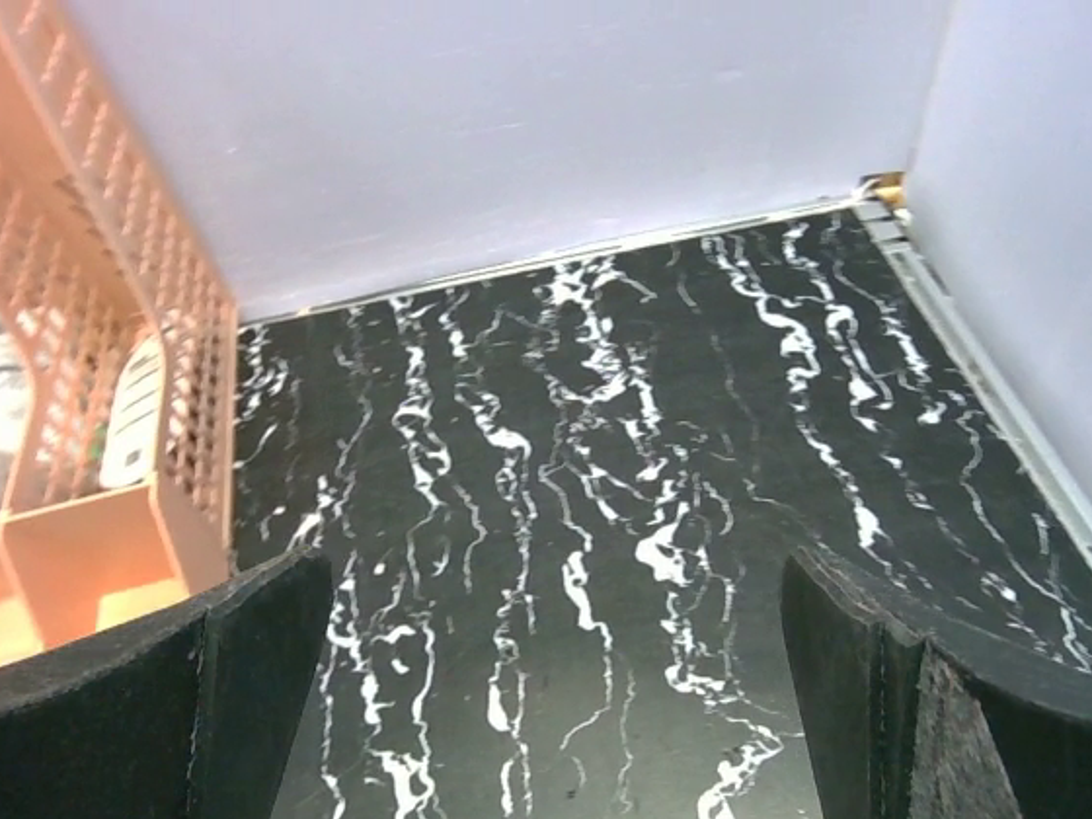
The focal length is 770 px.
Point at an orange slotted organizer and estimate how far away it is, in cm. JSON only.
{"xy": [90, 264], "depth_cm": 56.4}
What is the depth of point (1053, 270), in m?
0.49
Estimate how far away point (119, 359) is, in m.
0.57
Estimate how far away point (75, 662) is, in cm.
8.6
